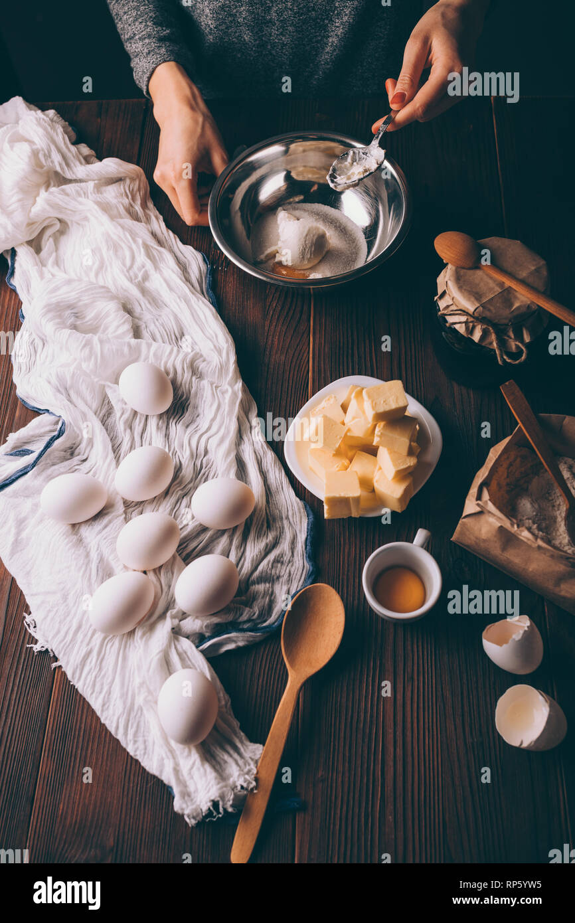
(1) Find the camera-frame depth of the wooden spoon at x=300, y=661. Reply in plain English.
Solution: The z-distance from the camera to the wooden spoon at x=300, y=661 is 558 millimeters.
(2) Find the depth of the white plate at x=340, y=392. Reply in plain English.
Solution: The z-distance from the camera to the white plate at x=340, y=392 is 640 millimeters.
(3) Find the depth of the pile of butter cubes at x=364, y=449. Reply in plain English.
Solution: The z-distance from the camera to the pile of butter cubes at x=364, y=449 is 605 millimeters.
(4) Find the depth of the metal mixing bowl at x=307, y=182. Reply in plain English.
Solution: The z-distance from the camera to the metal mixing bowl at x=307, y=182 is 732 millimeters.
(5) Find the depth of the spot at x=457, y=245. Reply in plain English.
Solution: The z-distance from the camera to the spot at x=457, y=245 is 605 millimeters.
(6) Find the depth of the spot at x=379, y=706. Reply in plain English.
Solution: The z-distance from the camera to the spot at x=379, y=706 is 550 millimeters.
